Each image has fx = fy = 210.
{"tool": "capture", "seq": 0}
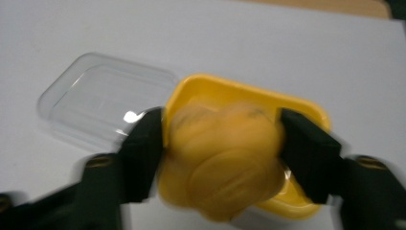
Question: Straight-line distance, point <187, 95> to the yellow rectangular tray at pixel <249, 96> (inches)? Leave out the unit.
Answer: 2.2

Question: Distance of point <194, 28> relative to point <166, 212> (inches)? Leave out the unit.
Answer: 9.2

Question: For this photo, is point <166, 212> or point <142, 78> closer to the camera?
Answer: point <166, 212>

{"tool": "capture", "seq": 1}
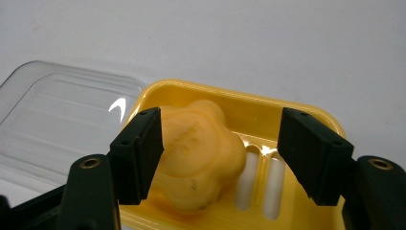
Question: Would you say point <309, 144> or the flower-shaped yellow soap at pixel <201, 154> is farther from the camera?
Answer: flower-shaped yellow soap at pixel <201, 154>

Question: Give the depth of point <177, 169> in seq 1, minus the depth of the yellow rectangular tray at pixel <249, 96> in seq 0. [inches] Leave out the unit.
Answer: -3.1

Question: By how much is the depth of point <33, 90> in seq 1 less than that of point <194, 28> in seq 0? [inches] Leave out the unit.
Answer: 3.4

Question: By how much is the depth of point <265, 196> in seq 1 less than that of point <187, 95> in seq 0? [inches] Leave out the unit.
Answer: 2.4

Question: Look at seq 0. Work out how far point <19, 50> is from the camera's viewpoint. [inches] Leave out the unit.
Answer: 11.2

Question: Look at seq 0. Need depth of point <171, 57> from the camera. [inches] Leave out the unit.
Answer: 10.2

